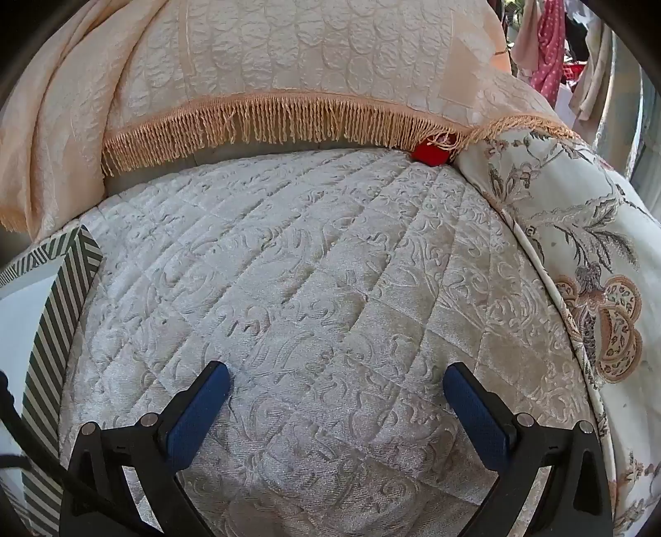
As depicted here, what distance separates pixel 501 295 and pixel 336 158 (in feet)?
0.619

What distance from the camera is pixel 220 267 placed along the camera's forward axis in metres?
0.137

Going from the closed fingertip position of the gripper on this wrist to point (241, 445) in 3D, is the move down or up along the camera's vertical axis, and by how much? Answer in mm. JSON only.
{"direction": "down", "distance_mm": 25}

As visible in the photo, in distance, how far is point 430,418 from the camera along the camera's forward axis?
93 mm

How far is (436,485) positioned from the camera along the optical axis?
75 mm

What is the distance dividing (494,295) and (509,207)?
13.7 cm

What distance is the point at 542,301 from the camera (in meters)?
0.139

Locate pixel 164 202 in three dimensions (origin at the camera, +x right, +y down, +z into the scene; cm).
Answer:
(-15.0, -8.2, 18.2)

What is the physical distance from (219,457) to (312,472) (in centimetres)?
3.8

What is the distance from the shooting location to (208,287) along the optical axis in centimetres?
12.9

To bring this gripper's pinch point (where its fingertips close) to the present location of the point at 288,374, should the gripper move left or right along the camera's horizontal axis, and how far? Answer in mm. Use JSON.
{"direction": "left", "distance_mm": 20}

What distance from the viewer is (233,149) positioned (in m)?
0.215

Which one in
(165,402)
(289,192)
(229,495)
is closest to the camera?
(229,495)

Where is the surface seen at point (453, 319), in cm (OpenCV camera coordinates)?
(6.3, 1.4, 12.3)

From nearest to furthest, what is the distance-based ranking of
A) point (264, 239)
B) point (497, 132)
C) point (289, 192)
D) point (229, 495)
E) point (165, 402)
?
1. point (229, 495)
2. point (165, 402)
3. point (264, 239)
4. point (289, 192)
5. point (497, 132)

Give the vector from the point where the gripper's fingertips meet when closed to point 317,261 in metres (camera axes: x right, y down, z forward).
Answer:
(-0.009, -0.054, 0.011)

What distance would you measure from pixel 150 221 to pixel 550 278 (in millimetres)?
328

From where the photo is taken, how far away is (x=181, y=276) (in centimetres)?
13.3

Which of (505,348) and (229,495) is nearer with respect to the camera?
(229,495)

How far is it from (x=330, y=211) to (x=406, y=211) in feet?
0.182

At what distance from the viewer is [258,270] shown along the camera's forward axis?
13.6 cm

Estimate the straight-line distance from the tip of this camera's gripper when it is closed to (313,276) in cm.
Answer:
4.7

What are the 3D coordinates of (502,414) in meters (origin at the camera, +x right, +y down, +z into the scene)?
(0.056, 0.040, 0.063)

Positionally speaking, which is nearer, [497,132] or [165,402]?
[165,402]

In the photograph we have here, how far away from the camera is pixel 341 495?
0.074 metres

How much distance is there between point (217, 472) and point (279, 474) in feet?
0.087

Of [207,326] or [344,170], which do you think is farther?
[344,170]
